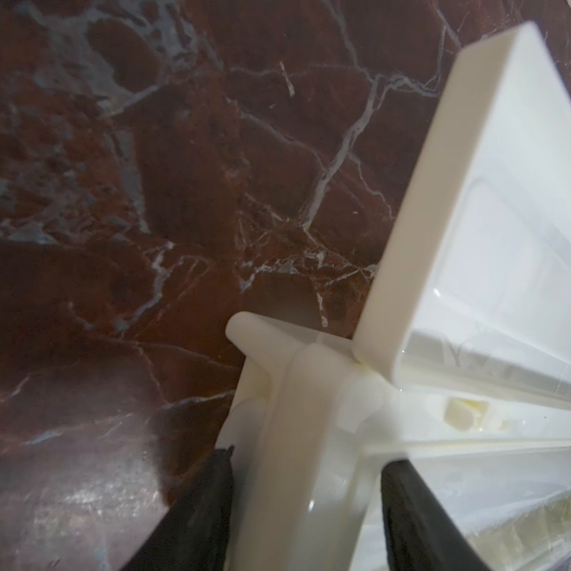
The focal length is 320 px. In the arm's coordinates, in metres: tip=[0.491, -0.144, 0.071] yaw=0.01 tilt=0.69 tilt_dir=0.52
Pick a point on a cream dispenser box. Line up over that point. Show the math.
Cream dispenser box: pixel (494, 296)
Going straight down, the gripper lands at: (306, 464)
Error right in the picture ≈ 0.075 m
Error up in the picture ≈ 0.041 m
Picture right, in the arm's axes = (cos(yaw), sin(yaw)) = (cos(0.01), sin(0.01)) = (1.000, 0.010)
Picture up, in the arm's axes = (-sin(yaw), cos(yaw)) = (-0.010, 1.000)
Move = error right × picture right + error up × picture up = 0.075 × (1.000, 0.010) + 0.041 × (-0.010, 1.000) = (0.075, 0.042) m
New position = tip + move = (0.491, -0.144) + (0.075, 0.042) = (0.566, -0.102) m
Distance to move = √(0.075² + 0.042²) = 0.086 m
Lined up already (within 0.02 m)? 0.086 ≥ 0.02, so no
